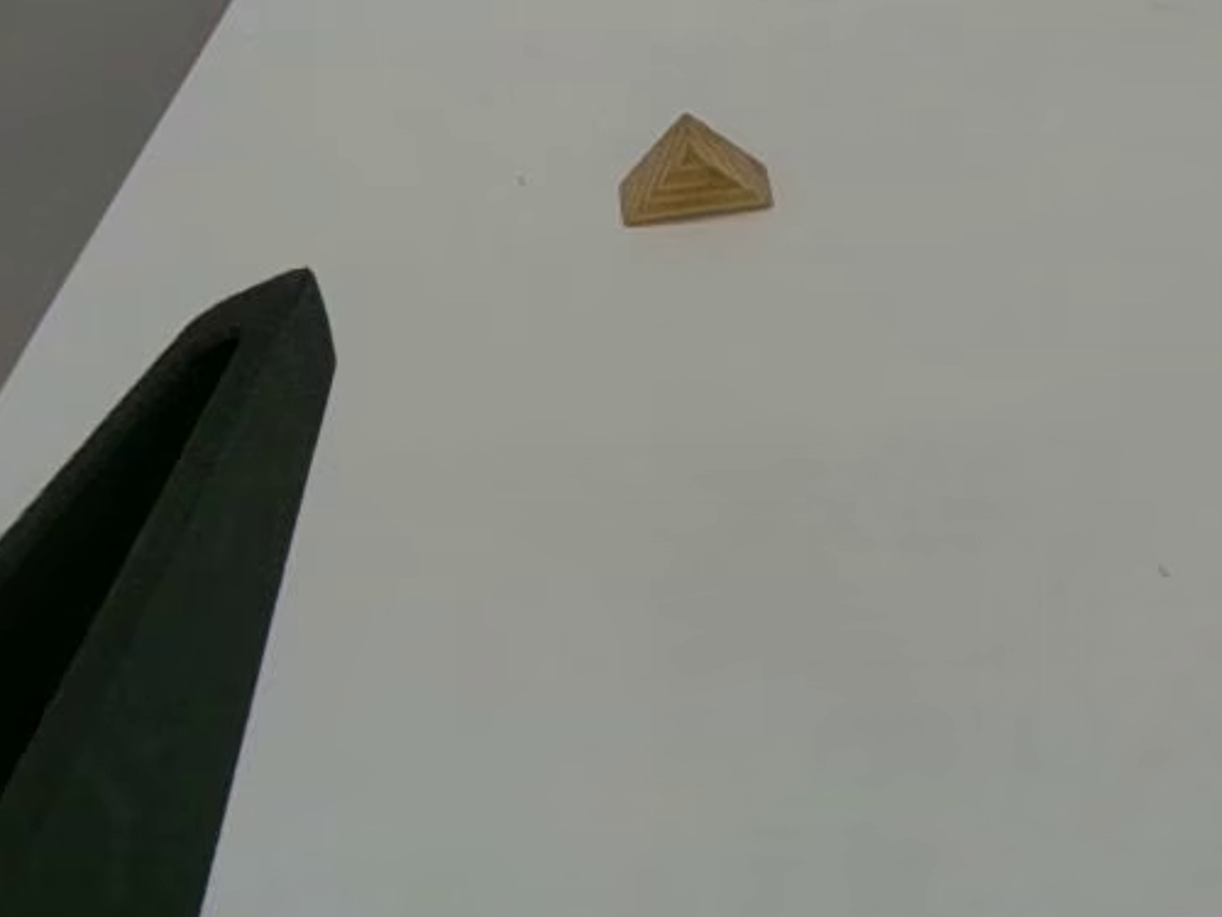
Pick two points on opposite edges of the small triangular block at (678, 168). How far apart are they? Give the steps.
Real size: about 4.3 cm
Edges: (623, 176), (754, 158)
Size in the image = sqrt((754 - 623)^2 + (176 - 158)^2) = 132 px
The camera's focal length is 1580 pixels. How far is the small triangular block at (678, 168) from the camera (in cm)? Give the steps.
Depth = focal length * real size / size in the image = 1580 * 4.3 / 132 = 51.5 cm
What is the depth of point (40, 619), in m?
0.087
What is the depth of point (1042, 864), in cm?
32.3
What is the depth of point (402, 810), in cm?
34.1
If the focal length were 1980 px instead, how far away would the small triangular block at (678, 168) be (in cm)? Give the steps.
Depth = focal length * real size / size in the image = 1980 * 4.3 / 132 = 64.5 cm
